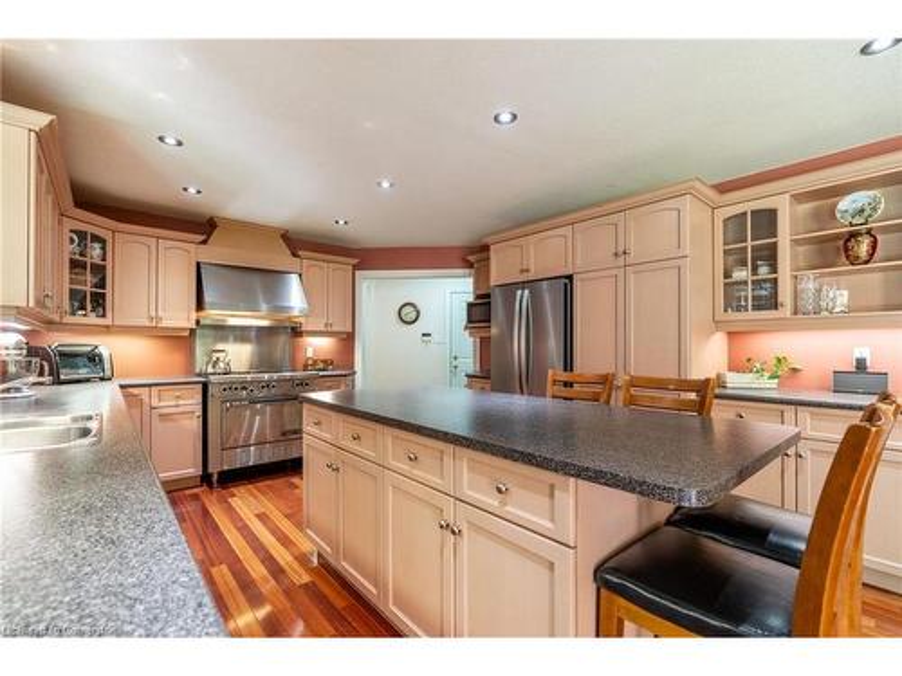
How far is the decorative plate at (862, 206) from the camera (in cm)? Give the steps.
Edge pixels: (835, 208), (884, 207)
True size ≈ 28.6 cm
Apparent size = √((884 − 835)² + (208 − 207)²) = 49 px
Focal length ≈ 410 px
Depth = focal length × true size ÷ apparent size = 410 × 28.6 ÷ 49 = 239.3 cm
